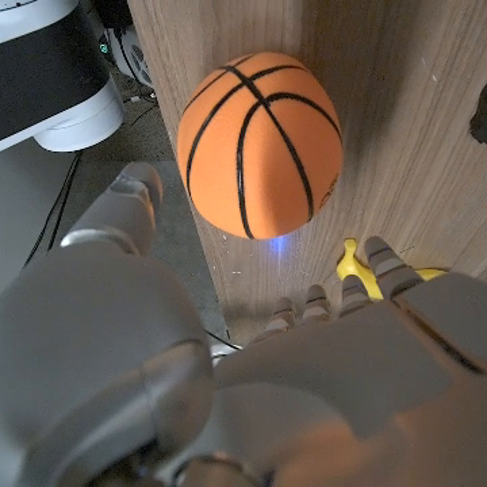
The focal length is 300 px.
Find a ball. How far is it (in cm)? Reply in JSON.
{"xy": [260, 142], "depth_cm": 16.9}
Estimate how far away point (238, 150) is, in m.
0.171
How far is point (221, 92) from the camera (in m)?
0.172
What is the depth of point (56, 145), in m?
0.487
